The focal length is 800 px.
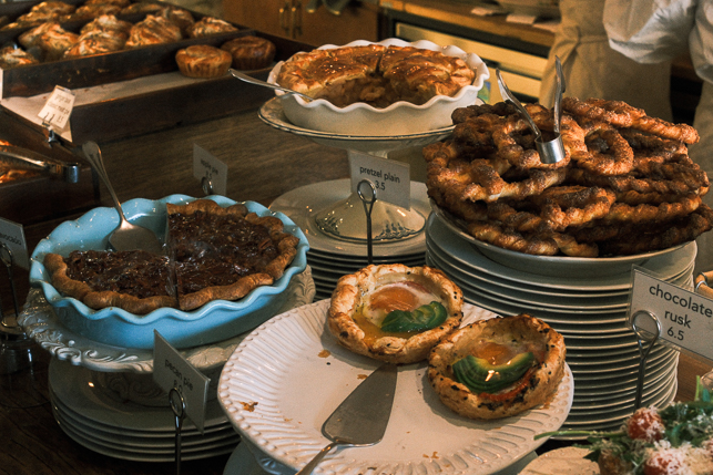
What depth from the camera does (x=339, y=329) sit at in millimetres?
916

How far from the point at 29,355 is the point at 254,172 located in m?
0.78

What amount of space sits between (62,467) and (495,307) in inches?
24.2

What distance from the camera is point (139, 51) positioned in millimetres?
2182

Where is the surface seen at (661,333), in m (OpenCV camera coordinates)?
(0.32, 0.10, 0.82)

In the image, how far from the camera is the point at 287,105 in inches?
51.9

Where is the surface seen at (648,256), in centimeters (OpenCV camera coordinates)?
(35, 2, 94)

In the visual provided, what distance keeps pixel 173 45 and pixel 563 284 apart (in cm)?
160

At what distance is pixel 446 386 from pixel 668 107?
2.31 metres

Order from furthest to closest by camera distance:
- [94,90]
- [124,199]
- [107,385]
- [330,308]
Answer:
[94,90], [124,199], [107,385], [330,308]

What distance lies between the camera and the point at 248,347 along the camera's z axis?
2.93 ft

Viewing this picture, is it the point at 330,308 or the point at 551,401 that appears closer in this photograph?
the point at 551,401

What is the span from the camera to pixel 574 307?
955 mm

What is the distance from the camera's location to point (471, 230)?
3.22 feet

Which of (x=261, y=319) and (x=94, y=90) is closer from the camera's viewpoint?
(x=261, y=319)

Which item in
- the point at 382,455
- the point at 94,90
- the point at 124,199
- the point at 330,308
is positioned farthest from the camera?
the point at 94,90

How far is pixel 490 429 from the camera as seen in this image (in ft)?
2.59

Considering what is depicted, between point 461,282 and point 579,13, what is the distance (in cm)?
196

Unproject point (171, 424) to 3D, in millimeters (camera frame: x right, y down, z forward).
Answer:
(-245, 248, 1077)

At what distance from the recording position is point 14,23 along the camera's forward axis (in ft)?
8.65

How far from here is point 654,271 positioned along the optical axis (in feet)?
3.21

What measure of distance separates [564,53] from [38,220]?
1921 millimetres

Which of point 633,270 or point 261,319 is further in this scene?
point 261,319
